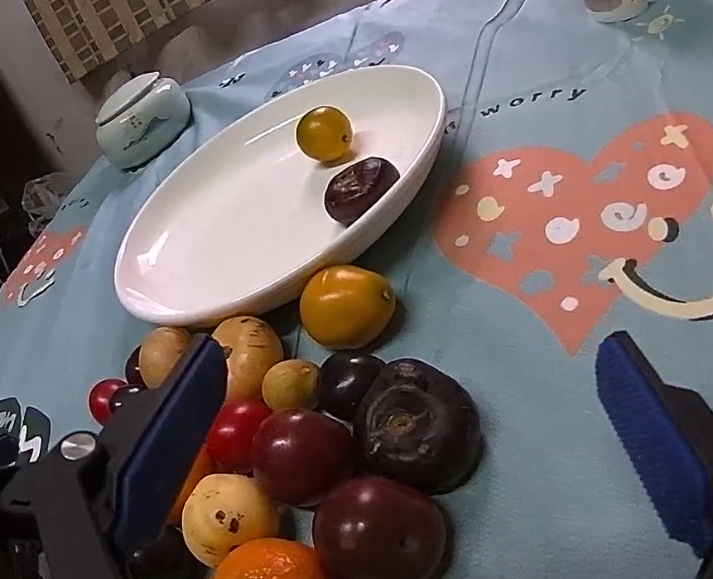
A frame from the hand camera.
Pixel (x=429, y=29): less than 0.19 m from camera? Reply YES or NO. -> NO
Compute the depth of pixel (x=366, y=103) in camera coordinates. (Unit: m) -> 0.373
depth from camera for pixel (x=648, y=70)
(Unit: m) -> 0.255
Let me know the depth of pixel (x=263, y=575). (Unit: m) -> 0.139
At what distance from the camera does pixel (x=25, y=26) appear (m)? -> 1.200
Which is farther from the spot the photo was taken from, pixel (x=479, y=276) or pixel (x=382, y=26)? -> pixel (x=382, y=26)
